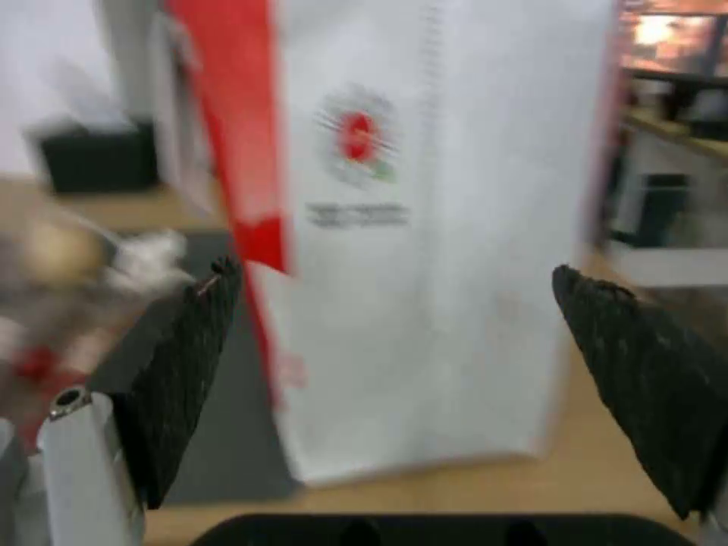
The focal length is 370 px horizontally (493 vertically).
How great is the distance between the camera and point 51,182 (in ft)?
2.372

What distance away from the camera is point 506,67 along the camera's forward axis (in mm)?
209

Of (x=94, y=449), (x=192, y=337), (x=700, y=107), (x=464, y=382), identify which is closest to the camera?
(x=94, y=449)

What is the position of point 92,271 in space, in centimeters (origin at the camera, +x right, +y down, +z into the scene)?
(-38.1, -0.2, 51.0)

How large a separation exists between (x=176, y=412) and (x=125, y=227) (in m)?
0.656

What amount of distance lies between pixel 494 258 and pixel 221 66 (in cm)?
19.1

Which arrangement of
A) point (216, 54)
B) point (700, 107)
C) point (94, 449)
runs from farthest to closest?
point (700, 107) > point (216, 54) > point (94, 449)

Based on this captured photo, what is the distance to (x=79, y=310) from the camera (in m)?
0.444

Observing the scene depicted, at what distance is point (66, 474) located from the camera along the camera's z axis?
0.204 feet

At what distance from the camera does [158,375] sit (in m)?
0.083

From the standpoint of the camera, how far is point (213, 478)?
288 mm

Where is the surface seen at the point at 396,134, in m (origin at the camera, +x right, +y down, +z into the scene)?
(0.018, -0.061, 0.217)

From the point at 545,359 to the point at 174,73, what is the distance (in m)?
0.307

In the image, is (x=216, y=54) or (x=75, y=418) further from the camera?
(x=216, y=54)

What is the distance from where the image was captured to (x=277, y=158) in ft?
0.728

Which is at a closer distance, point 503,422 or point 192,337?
point 192,337

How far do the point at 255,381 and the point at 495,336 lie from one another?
0.755 ft

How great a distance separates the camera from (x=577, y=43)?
20.6cm

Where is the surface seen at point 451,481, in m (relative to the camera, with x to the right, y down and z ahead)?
(0.066, 0.120, 0.283)

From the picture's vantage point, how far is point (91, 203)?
0.699 meters

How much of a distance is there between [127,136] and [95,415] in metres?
0.777

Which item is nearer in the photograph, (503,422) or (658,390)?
(658,390)

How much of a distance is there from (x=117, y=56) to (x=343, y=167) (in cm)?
84.1
